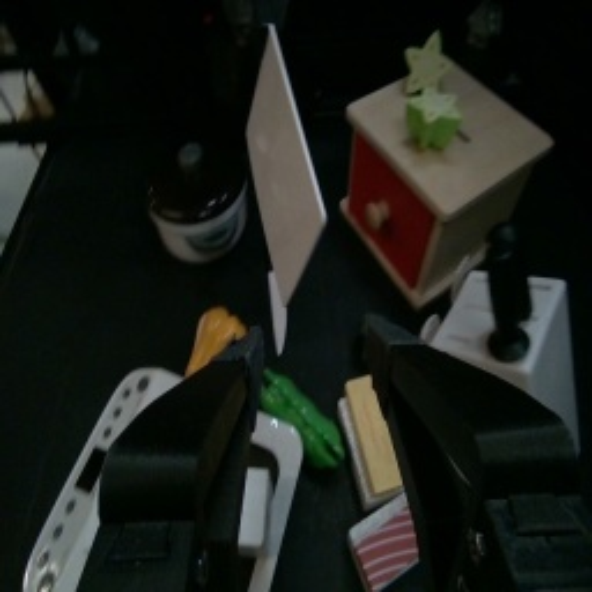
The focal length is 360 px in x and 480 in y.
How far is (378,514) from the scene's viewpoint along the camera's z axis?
0.26 meters

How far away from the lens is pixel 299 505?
0.934ft

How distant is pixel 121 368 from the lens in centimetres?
34.0

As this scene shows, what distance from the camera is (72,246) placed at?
421 mm

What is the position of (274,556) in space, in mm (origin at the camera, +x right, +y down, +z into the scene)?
(-17, 137, 252)

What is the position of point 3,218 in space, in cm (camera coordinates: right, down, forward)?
(-36.5, -7.0, 44.5)

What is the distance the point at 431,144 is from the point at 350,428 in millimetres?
201

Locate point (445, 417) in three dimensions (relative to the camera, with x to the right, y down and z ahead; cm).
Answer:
(3.5, 2.2, 8.6)

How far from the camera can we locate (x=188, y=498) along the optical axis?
2.76 inches

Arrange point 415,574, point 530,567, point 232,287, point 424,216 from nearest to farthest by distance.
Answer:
point 530,567, point 415,574, point 424,216, point 232,287

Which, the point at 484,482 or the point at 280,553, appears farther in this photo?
the point at 280,553

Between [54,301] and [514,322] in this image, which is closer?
[514,322]

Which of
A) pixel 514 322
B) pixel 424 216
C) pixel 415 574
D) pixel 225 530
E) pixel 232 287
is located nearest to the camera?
pixel 225 530

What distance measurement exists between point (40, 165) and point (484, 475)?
1.982 feet

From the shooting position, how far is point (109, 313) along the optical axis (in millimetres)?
373

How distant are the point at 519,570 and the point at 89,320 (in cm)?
39.6

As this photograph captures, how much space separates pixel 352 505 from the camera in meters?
0.28

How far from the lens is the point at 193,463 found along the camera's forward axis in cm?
7.2

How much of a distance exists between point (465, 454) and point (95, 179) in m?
0.53

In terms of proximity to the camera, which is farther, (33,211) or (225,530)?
(33,211)

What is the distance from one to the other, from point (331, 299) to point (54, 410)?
270 mm

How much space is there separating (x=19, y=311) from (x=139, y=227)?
0.453 feet

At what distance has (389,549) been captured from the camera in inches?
9.82
